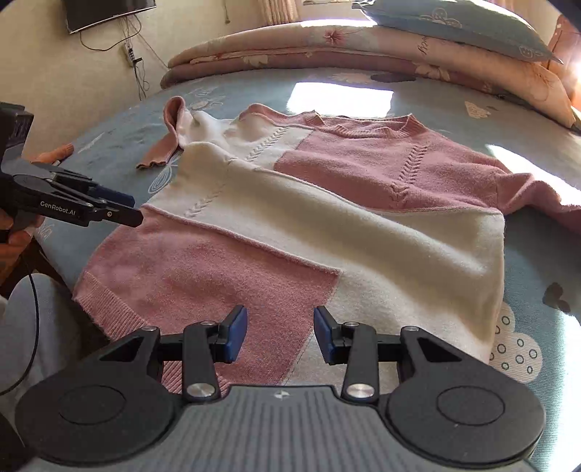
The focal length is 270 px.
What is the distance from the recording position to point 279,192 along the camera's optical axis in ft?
1.002

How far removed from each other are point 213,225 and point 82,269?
21.0cm

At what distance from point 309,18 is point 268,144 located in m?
2.499

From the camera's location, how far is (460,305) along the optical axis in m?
0.172

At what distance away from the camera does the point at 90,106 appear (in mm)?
1285

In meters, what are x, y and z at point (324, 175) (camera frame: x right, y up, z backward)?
(0.052, 0.087, -0.314)

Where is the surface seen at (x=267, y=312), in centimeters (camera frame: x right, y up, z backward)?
(-1.1, -5.1, -21.2)

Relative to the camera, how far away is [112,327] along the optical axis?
226mm

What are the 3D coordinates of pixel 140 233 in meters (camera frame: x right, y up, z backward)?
(-0.183, 0.019, -0.316)

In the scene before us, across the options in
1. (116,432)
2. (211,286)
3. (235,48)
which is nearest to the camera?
(116,432)

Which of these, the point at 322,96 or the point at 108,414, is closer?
the point at 108,414

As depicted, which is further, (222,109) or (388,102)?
(222,109)

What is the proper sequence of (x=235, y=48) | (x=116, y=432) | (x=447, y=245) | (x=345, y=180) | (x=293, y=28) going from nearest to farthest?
(x=116, y=432), (x=447, y=245), (x=345, y=180), (x=293, y=28), (x=235, y=48)

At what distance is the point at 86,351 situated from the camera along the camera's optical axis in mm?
312

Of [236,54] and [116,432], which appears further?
[236,54]

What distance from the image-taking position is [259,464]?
0.036 metres

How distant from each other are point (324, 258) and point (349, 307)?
5.5cm

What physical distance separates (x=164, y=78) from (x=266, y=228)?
1.550m

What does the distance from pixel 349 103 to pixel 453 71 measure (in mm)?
513

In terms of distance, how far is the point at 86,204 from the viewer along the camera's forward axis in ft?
0.639

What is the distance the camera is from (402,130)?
386 millimetres

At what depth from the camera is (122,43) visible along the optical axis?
1.243 meters

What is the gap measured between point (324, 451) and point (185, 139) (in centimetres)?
55.8
